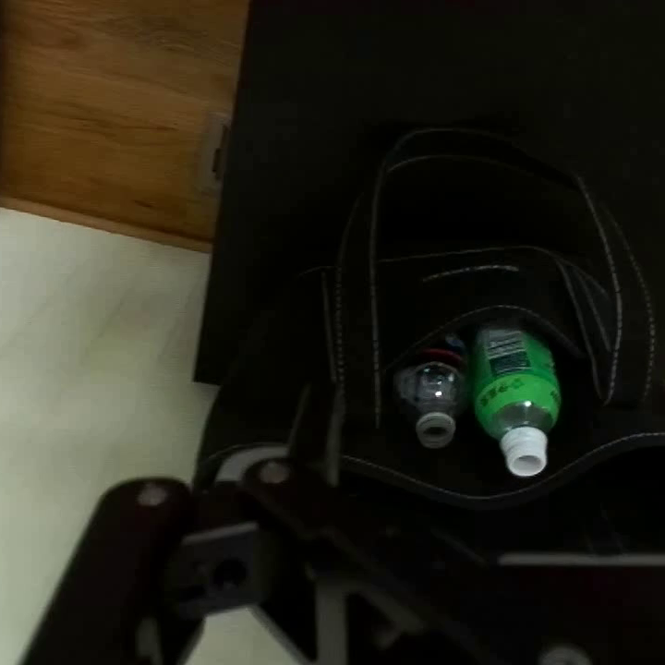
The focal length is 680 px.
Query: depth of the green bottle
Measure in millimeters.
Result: 486 mm.
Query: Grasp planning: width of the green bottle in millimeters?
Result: 64 mm.
